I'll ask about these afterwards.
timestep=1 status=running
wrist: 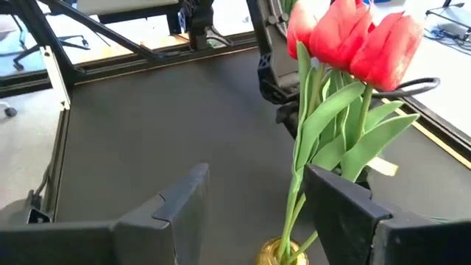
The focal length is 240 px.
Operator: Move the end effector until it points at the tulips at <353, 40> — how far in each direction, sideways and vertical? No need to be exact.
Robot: right 6 centimeters and up 6 centimeters
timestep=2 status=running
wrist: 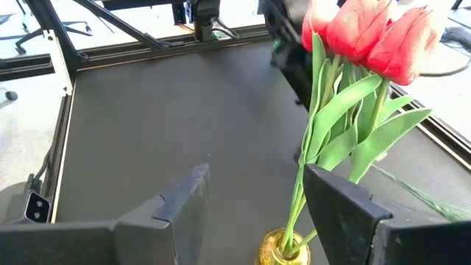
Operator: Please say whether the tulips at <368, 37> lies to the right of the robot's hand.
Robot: yes
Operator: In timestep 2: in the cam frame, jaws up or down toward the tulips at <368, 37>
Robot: up
